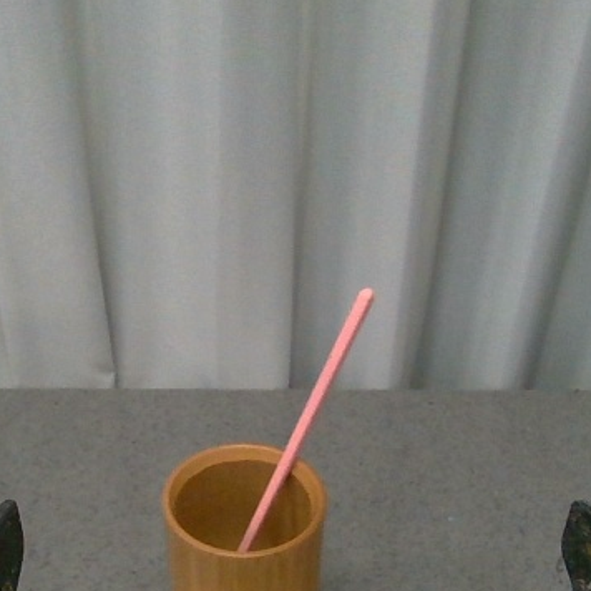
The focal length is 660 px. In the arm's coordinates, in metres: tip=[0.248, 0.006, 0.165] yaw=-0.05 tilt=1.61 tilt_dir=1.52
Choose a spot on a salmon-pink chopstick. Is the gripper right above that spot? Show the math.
Salmon-pink chopstick: at (307, 420)
Where the gripper would land: below the image
Gap right in the image ≈ 0.030 m
Gap up in the image ≈ 0.207 m
Image right, in the arm's axes = (cos(yaw), sin(yaw)) = (cos(-0.05), sin(-0.05)) = (0.999, -0.050)
Image up, in the arm's axes = (-sin(yaw), cos(yaw)) = (0.050, 0.999)
Move = gap right × image right + gap up × image up = 0.030 × (0.999, -0.050) + 0.207 × (0.050, 0.999) = (0.040, 0.205) m
Goal = tip + move = (0.248, 0.006) + (0.040, 0.205) = (0.288, 0.211) m
Length of the move = √(0.040² + 0.205²) = 0.209 m
Lined up (within 0.02 m)? 0.209 ≥ 0.02, so no
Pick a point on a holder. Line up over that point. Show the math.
Holder: at (244, 581)
Where the gripper would land: below the image
Gap right in the image ≈ -0.004 m
Gap up in the image ≈ 0.141 m
Image right, in the arm's axes = (cos(yaw), sin(yaw)) = (cos(-0.05), sin(-0.05)) = (0.999, -0.050)
Image up, in the arm's axes = (-sin(yaw), cos(yaw)) = (0.050, 0.999)
Move = gap right × image right + gap up × image up = -0.004 × (0.999, -0.050) + 0.141 × (0.050, 0.999) = (0.003, 0.141) m
Goal = tip + move = (0.248, 0.006) + (0.003, 0.141) = (0.251, 0.147) m
Length of the move = √(0.003² + 0.141²) = 0.141 m
Lined up before moving (within 0.02 m)? 0.141 ≥ 0.02, so no
